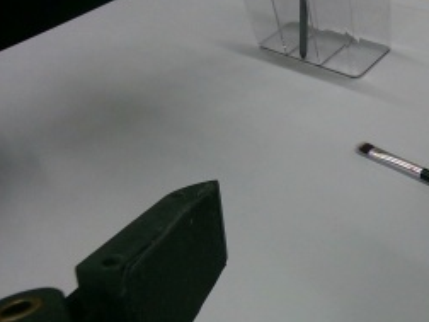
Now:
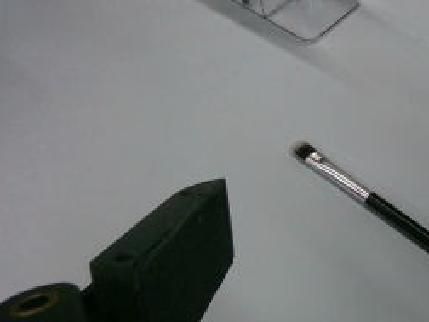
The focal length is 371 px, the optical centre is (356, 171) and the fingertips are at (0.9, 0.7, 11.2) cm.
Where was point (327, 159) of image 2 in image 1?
[385, 151]
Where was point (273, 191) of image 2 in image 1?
[345, 177]
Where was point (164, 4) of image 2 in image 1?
[241, 66]
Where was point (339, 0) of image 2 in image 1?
[374, 48]
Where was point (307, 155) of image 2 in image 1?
[368, 151]
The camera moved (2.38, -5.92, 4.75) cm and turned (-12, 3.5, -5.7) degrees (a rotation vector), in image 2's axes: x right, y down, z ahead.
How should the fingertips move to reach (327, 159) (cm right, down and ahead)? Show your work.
Same point in image 1: (385, 151)
Lens distortion: small
Without the rotation = (385, 151) rotated by (12, -3.5, 5.7) degrees = (369, 73)
Parallax in y = 73 - 159 = -86 px
Pixels from centre = 73 - 171 = -98 px
Depth = (focal length * move down - pixels from centre * move ahead) / parallax = (371 * (-5.92) - (-98) * 4.75) / (-86) = (-2196.32 - (-465.5)) / (-86) = -1730.82 / (-86) = 20.1 cm
Right of the camera = (x - centre x) * depth / focal length = (327 - 356) * 20.1 / 371 = -1.6 cm
Down from the camera = (y - centre y) * depth / focal length = (159 - 171) * 20.1 / 371 = -0.7 cm
From the fingertips = (right, down, depth) - fingertips = (-1.6, -0.7, 20.1) - (0.9, 0.7, 11.2) = (-2.5, -1.4, 8.9) cm
If I closed now, would that point be between the fingertips? no
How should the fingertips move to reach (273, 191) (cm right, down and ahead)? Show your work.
Same point in image 1: (345, 177)
Lens distortion: small
Without the rotation = (345, 177) rotated by (12, -3.5, 5.7) degrees = (325, 96)
Parallax in y = 96 - 191 = -95 px
Pixels from centre = 96 - 171 = -75 px
Depth = (focal length * move down - pixels from centre * move ahead) / parallax = (371 * (-5.92) - (-75) * 4.75) / (-95) = (-2196.32 - (-356.25)) / (-95) = -1840.07 / (-95) = 19.4 cm
Right of the camera = (x - centre x) * depth / focal length = (273 - 356) * 19.4 / 371 = -4.3 cm
Down from the camera = (y - centre y) * depth / focal length = (191 - 171) * 19.4 / 371 = 1.0 cm
From the fingertips = (right, down, depth) - fingertips = (-4.3, 1.0, 19.4) - (0.9, 0.7, 11.2) = (-5.2, 0.3, 8.2) cm
If I closed now, would that point be between the fingertips? no
